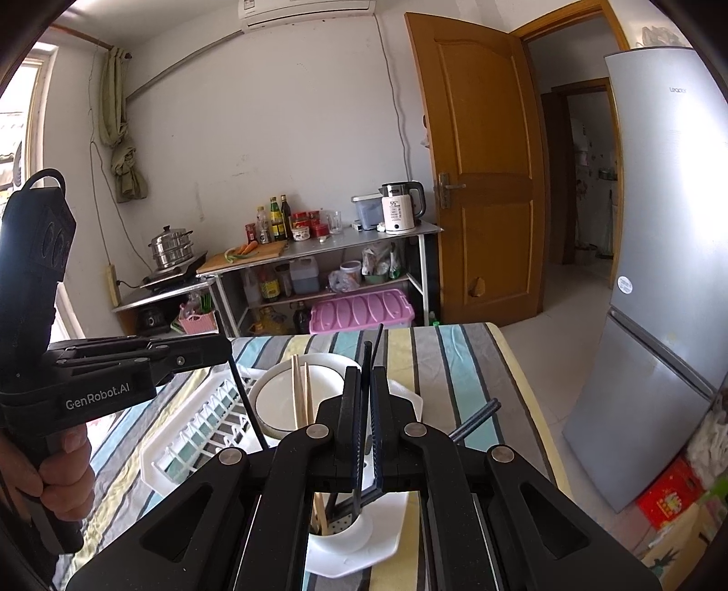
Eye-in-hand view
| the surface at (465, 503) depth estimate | 0.047 m |
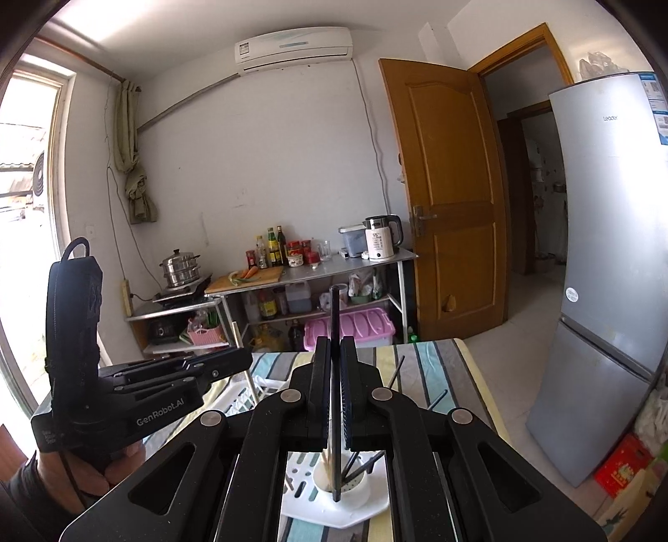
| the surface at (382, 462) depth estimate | 0.305 m |
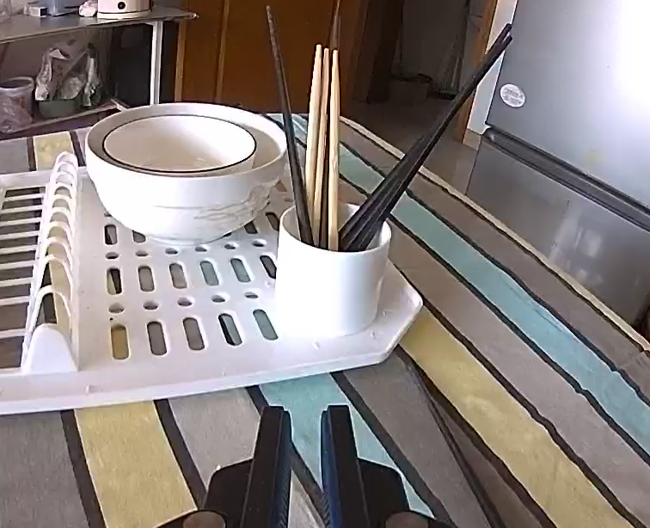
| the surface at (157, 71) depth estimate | 1.359 m |
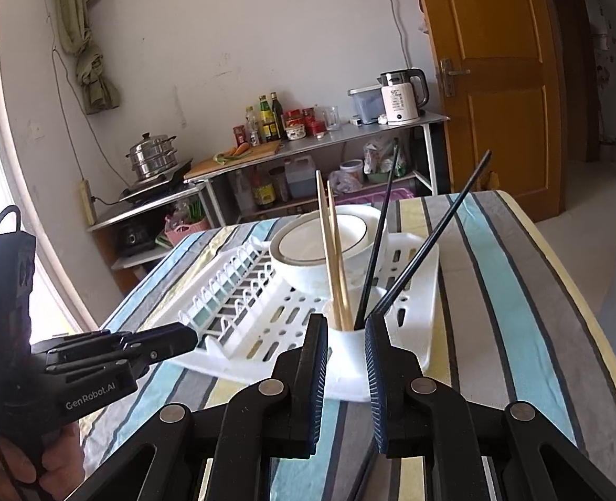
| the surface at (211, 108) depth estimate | 1.637 m |
